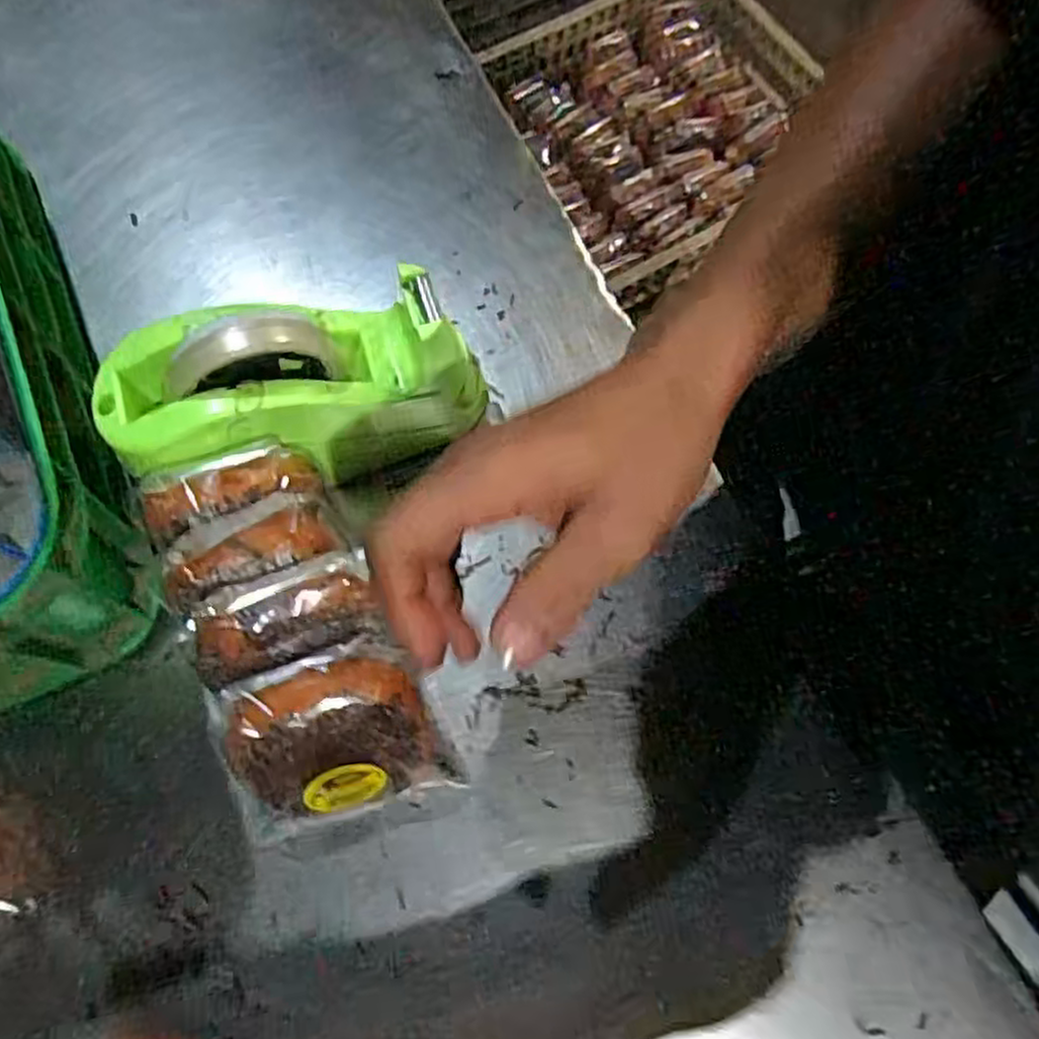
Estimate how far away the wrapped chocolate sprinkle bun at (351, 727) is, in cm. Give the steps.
Edges: (231, 779), (430, 705)
True span ≈ 10.6 cm
Span in the image = √((430 − 231)² + (779 − 705)²) = 212 px
Focal length ≈ 790 px
Depth = focal length × true span / span in the image = 790 × 10.6 / 212 = 39.5 cm
